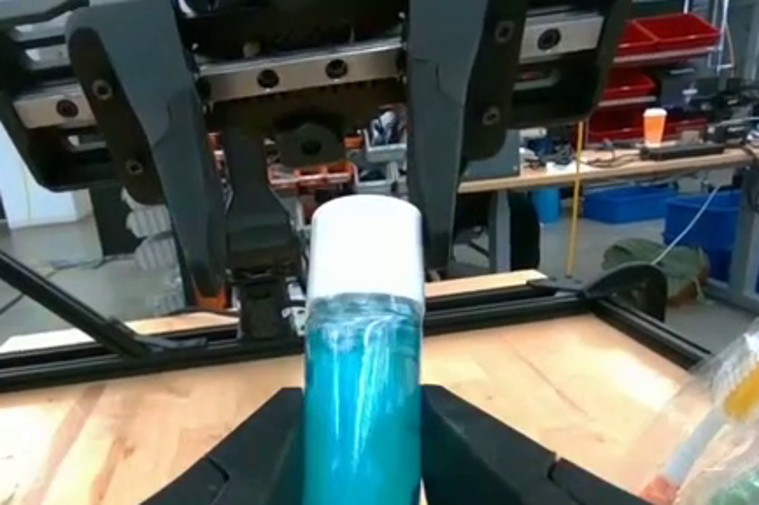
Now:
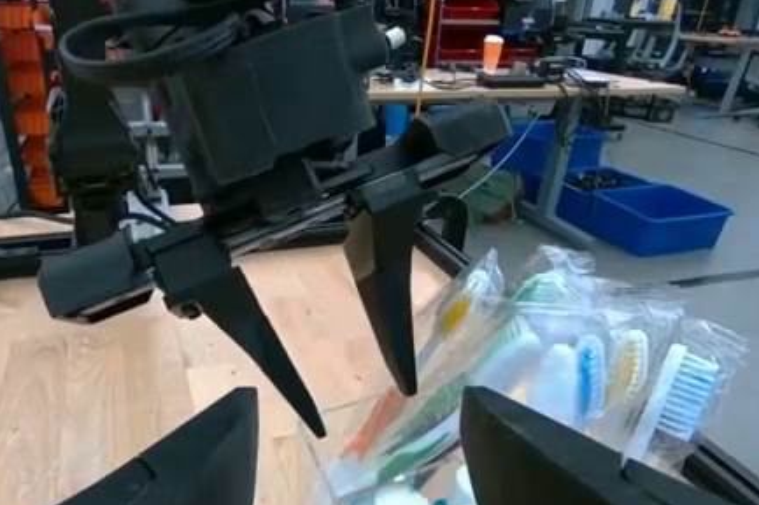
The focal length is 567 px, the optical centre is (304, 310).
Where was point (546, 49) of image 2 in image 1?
[719, 115]
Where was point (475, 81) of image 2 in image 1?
[639, 156]
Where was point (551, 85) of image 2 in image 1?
[733, 149]
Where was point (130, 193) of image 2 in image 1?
[292, 283]
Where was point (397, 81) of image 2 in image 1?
[549, 165]
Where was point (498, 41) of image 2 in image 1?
[660, 113]
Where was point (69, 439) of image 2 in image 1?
out of view
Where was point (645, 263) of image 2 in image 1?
out of view
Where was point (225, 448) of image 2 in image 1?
on the gripper
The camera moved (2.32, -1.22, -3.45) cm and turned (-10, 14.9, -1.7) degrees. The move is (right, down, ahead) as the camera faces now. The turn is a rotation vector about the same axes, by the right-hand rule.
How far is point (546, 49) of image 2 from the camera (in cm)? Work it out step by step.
Match in image 1: (719, 115)
Lens distortion: small
Corrected for the turn = (719, 115) rotated by (10, -14.9, 1.7) degrees = (551, 43)
Shift in y = 43 - 49 = -6 px, too small to triangulate
Estimated depth ≈ 288.6 cm
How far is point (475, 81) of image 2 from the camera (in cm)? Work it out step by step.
Match in image 1: (639, 156)
Lens distortion: small
Corrected for the turn = (639, 156) rotated by (10, -14.9, 1.7) degrees = (482, 75)
Shift in x = 482 - 475 = 7 px, too small to triangulate
Estimated depth ≈ 240.1 cm
